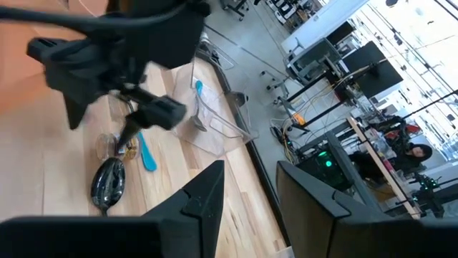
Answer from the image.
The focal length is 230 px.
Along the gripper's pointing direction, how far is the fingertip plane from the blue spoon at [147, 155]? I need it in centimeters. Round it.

It's 26 cm.

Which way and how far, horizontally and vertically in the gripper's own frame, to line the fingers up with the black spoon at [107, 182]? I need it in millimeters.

Move the gripper 170 mm to the left and 114 mm down.

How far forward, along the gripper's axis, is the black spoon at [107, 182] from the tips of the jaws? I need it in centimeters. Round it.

Approx. 16 cm.

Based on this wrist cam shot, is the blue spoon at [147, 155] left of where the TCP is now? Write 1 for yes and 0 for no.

1

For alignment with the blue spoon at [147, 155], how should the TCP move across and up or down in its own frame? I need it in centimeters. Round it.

The sideways and vertical offset from the gripper's axis to the blue spoon at [147, 155] is 15 cm to the left and 12 cm down.

